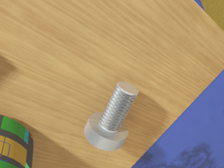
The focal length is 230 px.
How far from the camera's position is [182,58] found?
0.204m

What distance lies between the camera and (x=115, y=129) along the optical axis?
0.196 metres

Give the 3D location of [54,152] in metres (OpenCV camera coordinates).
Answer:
(-0.058, 0.070, 0.233)

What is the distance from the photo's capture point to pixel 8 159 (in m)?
0.163

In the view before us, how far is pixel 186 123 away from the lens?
0.832 ft

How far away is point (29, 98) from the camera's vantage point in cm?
19.5

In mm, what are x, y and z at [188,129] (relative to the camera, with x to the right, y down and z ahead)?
(92, 54, 260)

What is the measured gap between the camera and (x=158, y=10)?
176 millimetres

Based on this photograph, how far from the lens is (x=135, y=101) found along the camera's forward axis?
0.719 ft

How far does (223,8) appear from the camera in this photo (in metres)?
1.226
